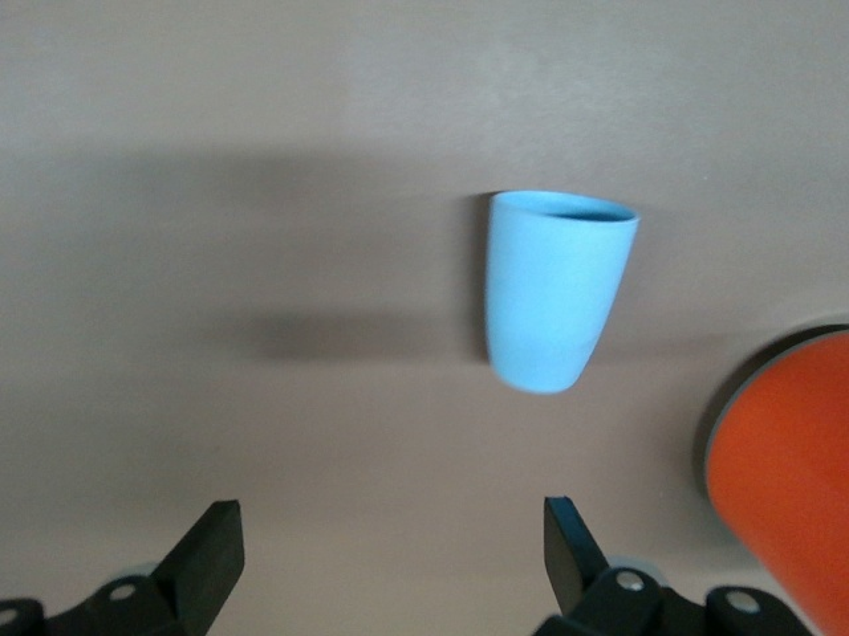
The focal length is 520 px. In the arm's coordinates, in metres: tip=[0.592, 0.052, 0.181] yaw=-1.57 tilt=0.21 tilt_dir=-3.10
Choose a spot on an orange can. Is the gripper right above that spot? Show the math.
Orange can: at (789, 472)
Going straight down, the gripper lands at: (405, 325)
Gap right in the picture: about 0.218 m
Gap up in the picture: about -0.066 m
Picture right, in the arm's axes = (cos(yaw), sin(yaw)) = (cos(-1.57), sin(-1.57)) = (0.001, -1.000)
Picture up, in the arm's axes = (-sin(yaw), cos(yaw)) = (1.000, 0.001)
Move = gap right * picture right + gap up * picture up = 0.218 * (0.001, -1.000) + (-0.066) * (1.000, 0.001) = (-0.066, -0.218) m
New position = tip + move = (0.592, 0.052) + (-0.066, -0.218) = (0.526, -0.166) m
Length of the move = sqrt((-0.066)^2 + (-0.218)^2) = 0.228 m
Lined up (within 0.02 m)? 0.228 >= 0.02, so no
